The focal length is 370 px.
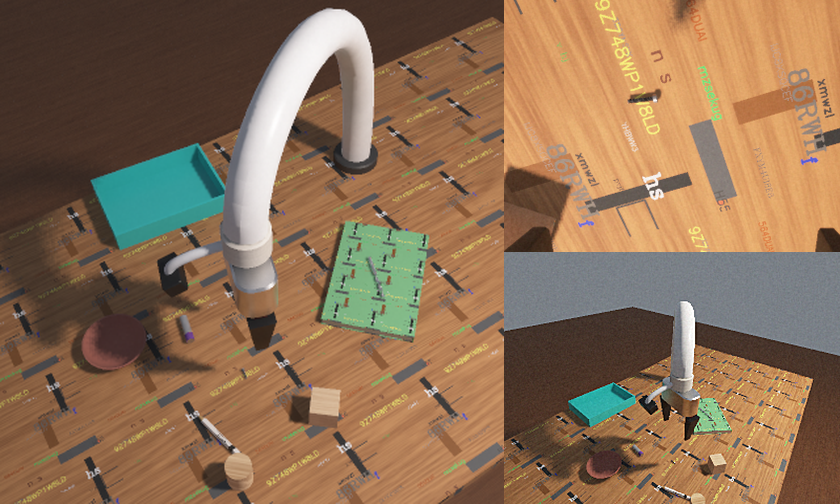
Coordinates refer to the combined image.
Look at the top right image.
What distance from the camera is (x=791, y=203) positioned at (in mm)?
260

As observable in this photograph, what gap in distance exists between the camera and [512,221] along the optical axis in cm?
26.5

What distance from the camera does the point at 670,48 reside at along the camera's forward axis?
229mm

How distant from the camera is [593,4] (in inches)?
8.80

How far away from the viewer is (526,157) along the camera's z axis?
0.265 metres

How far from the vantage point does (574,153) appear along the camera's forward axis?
261mm

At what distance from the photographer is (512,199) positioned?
279 mm

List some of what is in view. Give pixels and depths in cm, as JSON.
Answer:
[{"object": "bolt", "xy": [644, 99], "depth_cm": 23.8}]

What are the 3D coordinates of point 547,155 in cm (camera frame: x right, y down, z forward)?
(-8.4, 2.0, 26.3)

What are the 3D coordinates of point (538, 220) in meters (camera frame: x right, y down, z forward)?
(-0.092, 0.067, 0.273)

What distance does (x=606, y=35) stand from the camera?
0.753 ft
